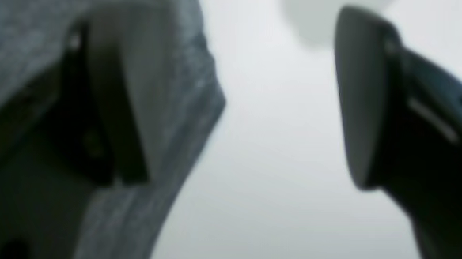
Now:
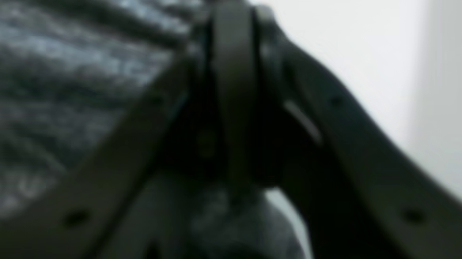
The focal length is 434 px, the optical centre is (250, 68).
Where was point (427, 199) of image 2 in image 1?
on the gripper
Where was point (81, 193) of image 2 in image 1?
on the gripper
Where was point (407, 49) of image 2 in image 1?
out of view
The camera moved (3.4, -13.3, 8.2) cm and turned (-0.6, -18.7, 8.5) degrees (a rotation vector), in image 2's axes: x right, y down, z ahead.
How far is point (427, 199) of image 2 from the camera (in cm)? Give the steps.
Same point in image 1: it moves with the camera, so can't triangulate
Depth by eye ≈ 6.0 cm
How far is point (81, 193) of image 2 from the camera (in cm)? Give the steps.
Same point in image 1: it moves with the camera, so can't triangulate
Depth by eye ≈ 6.4 cm
